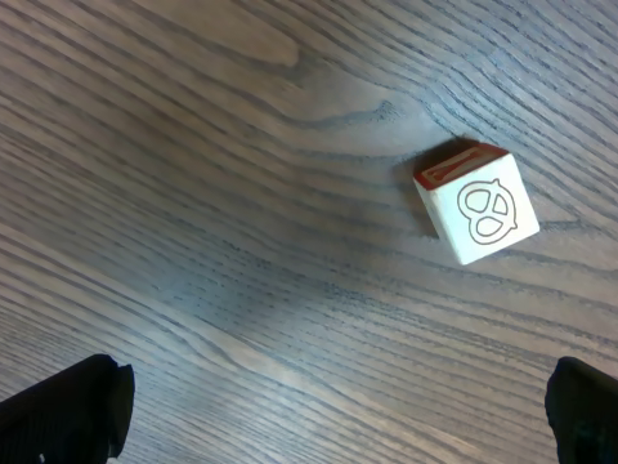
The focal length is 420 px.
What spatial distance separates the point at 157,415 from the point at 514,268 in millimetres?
183

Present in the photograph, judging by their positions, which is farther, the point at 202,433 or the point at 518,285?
the point at 202,433

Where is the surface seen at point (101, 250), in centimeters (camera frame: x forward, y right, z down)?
(18.2, -8.9, 0.8)

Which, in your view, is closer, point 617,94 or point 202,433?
point 617,94

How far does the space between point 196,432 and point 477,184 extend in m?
0.178

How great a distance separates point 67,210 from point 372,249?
129 millimetres

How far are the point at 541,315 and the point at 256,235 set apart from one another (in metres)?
0.131

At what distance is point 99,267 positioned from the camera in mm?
185

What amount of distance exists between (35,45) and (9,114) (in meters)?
0.029

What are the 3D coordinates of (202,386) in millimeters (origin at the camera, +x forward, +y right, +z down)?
(201, -51, 74)

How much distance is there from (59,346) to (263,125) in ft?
0.462

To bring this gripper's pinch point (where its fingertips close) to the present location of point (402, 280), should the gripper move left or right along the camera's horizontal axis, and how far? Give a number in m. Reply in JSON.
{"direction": "right", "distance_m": 0.038}

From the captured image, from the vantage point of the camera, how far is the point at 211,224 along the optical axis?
176 mm

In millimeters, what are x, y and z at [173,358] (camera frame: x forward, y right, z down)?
(197, -63, 59)

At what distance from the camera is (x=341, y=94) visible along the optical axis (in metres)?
0.158

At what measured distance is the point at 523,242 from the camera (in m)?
0.173

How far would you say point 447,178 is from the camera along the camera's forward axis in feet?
0.458

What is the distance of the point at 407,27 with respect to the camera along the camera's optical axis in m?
0.150

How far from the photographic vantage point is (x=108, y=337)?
19.5 cm

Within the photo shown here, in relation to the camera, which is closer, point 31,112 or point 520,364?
point 31,112

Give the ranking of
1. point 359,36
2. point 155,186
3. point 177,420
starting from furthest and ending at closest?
point 177,420 > point 155,186 > point 359,36

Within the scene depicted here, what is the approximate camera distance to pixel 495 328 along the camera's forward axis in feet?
0.609

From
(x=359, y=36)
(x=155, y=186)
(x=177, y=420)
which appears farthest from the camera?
(x=177, y=420)

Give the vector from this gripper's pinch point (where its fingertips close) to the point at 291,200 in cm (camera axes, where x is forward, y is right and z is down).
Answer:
(7.7, -1.0, -4.7)

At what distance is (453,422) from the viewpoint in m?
0.203

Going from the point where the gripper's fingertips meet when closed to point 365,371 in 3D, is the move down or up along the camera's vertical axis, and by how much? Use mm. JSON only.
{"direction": "down", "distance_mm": 32}

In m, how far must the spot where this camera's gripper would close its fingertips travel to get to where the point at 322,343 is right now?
0.098
